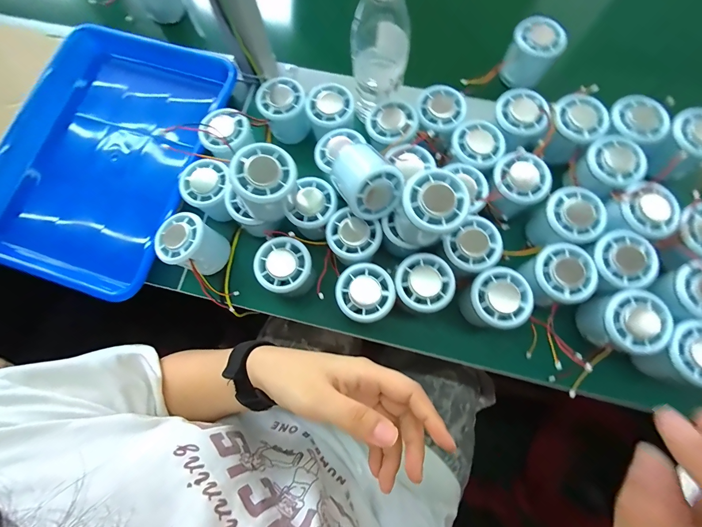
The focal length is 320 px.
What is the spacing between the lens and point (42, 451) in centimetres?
20.6

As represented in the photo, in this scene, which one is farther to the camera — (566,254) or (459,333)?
(459,333)

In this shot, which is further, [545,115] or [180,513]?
[545,115]

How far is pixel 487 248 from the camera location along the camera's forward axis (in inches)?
12.72

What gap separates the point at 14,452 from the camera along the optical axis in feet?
0.65

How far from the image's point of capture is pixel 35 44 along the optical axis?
0.52m

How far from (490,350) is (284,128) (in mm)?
357

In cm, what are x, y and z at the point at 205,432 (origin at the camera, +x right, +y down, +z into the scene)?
(-12.7, 14.8, 28.3)

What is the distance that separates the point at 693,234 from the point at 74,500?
0.53m

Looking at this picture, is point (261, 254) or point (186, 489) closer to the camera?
point (186, 489)

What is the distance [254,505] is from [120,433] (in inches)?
4.64

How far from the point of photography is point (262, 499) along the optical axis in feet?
0.87

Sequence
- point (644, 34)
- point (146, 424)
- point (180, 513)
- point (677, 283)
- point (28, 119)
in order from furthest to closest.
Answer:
point (644, 34), point (28, 119), point (677, 283), point (146, 424), point (180, 513)

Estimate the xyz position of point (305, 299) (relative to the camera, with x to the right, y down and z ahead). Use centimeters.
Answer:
(-5.4, 4.3, 38.2)

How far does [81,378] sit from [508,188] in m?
0.43

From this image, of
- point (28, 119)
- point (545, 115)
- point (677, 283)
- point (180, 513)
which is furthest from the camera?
point (28, 119)

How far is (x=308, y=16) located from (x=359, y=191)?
4.092 feet

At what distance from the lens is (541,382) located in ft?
1.15

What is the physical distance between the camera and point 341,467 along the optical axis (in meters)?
0.38

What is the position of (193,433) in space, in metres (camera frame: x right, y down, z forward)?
(-0.135, 0.145, 0.277)

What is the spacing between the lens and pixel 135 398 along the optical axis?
290mm

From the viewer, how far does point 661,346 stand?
0.30 m

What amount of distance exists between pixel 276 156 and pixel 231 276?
0.532 feet
